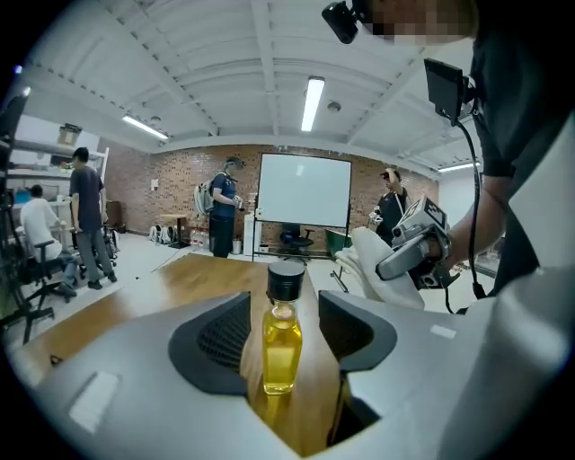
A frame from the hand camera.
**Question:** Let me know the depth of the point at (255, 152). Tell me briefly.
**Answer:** Along the camera's viewing axis, the point at (255, 152) is 2.83 m out.

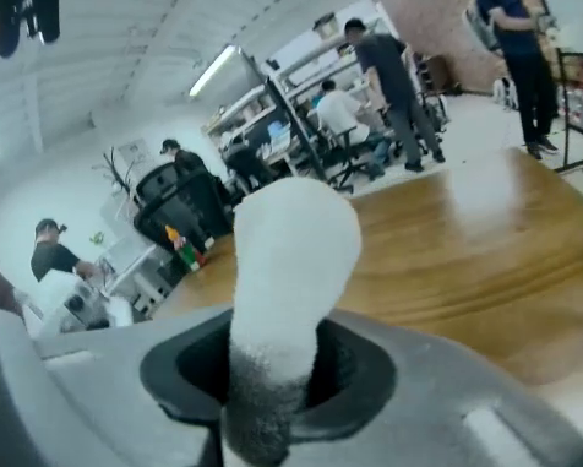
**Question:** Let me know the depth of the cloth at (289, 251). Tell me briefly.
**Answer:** Along the camera's viewing axis, the cloth at (289, 251) is 0.08 m out.

